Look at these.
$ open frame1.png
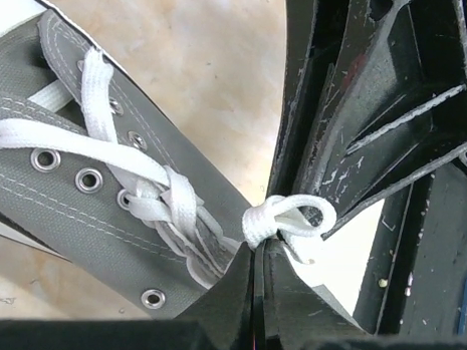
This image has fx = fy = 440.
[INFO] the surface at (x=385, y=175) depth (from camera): 154 millimetres.
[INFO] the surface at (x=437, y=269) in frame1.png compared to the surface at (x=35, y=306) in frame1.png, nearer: The surface at (x=35, y=306) in frame1.png.
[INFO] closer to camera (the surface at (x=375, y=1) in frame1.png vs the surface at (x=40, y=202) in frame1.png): The surface at (x=375, y=1) in frame1.png.
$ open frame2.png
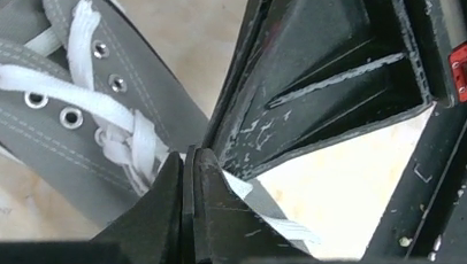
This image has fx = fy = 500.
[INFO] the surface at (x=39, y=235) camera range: 228 millimetres.
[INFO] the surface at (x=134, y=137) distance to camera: 182 millimetres.
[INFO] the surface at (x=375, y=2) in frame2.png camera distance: 163 millimetres.
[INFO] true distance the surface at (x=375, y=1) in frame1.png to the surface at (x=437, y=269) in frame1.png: 252 millimetres.
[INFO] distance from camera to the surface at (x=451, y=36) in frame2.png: 158 millimetres.
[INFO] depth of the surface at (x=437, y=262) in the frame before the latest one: 317 millimetres.
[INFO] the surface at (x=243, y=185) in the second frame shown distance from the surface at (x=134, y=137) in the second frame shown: 45 millimetres.
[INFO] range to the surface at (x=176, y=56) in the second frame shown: 263 millimetres.
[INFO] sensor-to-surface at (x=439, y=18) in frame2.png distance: 153 millimetres.
